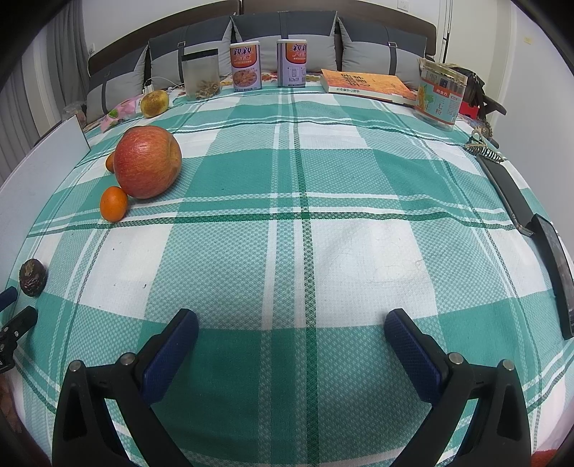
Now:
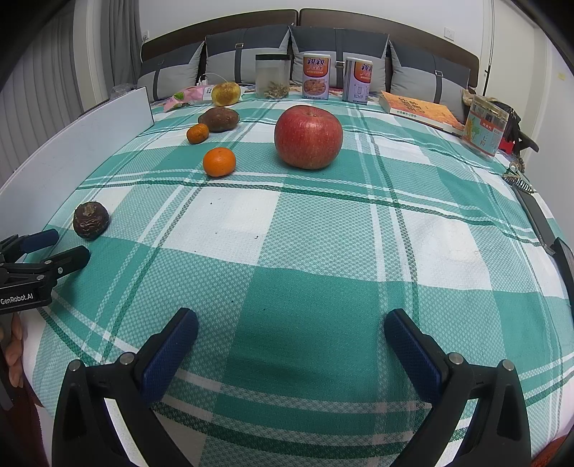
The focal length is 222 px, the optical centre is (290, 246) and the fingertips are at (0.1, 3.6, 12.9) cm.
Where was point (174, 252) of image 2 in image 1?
[86, 309]
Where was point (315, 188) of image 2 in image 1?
[209, 212]
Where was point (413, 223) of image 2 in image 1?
[325, 238]
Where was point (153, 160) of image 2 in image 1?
[80, 198]
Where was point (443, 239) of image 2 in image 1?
[367, 254]
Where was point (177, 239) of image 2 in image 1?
[88, 294]
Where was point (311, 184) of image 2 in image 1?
[206, 207]
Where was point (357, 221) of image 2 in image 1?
[248, 249]
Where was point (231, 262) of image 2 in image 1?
[125, 316]
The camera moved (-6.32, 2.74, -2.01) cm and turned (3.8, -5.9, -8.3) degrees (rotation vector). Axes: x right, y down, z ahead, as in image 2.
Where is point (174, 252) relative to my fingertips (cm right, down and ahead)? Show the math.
Match in image 1: (86, 309)
Lens distortion: too large to triangulate
Estimated depth ≈ 13.8 cm
Right of the camera ≈ -8.0 cm
Down from the camera ≈ 0.4 cm
Offset = (right, down, depth) − fingertips = (-8.0, 0.4, 13.8) − (0.1, 3.6, 12.9) = (-8.1, -3.2, 0.9) cm
Between the fingers? no
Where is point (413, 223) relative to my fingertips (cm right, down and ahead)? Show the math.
Match in image 1: (325, 238)
Lens distortion: too large to triangulate
Estimated depth ≈ 15.9 cm
Right of the camera ≈ 10.0 cm
Down from the camera ≈ -1.9 cm
Offset = (right, down, depth) − fingertips = (10.0, -1.9, 15.9) − (0.1, 3.6, 12.9) = (9.9, -5.5, 3.0) cm
Between the fingers? no
